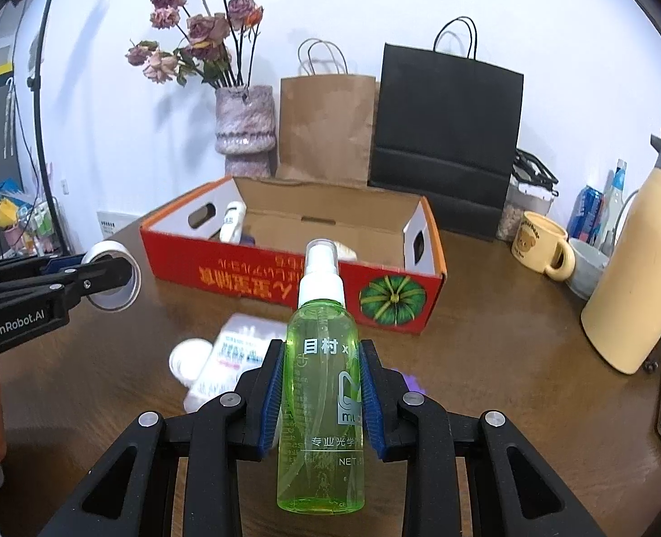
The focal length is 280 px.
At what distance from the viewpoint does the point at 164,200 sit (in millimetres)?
771

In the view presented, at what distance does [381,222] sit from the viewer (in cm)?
43.2

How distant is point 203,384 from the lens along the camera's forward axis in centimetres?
14.7

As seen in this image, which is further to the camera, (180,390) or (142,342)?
(142,342)

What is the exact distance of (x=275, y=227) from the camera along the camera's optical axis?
425mm

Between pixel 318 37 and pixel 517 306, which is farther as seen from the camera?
pixel 318 37

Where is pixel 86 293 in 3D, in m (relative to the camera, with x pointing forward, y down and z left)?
(0.115, 0.014, 0.143)

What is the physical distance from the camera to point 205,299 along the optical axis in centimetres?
27.6

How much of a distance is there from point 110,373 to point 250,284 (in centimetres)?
16.5

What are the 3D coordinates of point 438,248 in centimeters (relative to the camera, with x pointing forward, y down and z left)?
(25.4, -2.0, -10.4)

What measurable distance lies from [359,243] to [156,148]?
2.377ft

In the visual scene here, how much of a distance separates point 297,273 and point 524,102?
57.6 centimetres

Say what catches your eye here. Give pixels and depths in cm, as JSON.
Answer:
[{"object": "green spray bottle", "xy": [321, 401], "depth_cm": 8.6}]

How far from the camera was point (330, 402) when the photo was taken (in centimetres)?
8.7

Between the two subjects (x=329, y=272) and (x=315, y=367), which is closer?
(x=315, y=367)

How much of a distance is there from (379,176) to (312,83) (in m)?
0.237

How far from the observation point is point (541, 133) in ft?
1.348

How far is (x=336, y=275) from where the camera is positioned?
13.5 centimetres
